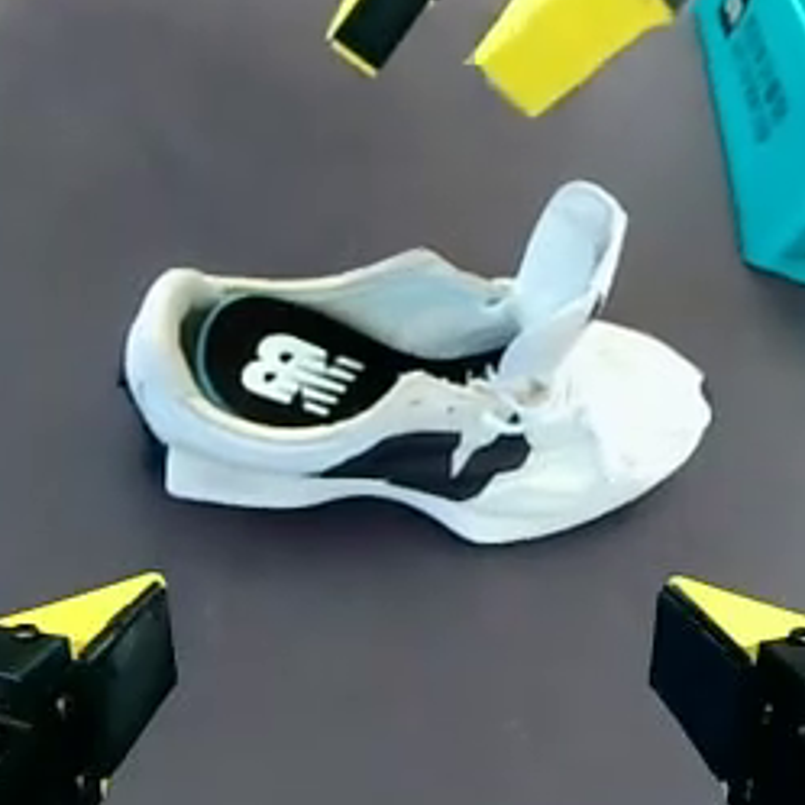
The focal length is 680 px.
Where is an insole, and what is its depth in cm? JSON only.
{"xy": [289, 370], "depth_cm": 28.7}
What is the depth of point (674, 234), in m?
0.461
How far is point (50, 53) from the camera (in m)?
0.458
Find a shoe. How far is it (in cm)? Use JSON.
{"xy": [425, 386], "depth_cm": 24.8}
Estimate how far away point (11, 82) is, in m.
0.438
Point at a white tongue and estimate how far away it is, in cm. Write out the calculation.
Position in the image: (577, 240)
Opposite edges: (529, 383), (595, 186)
Apparent span = √((595 - 529)² + (383 - 186)²) = 208 px
Physical span ≈ 7.8 cm
Depth = focal length · physical span / apparent span = 680 · 7.8 / 208 = 25.5 cm
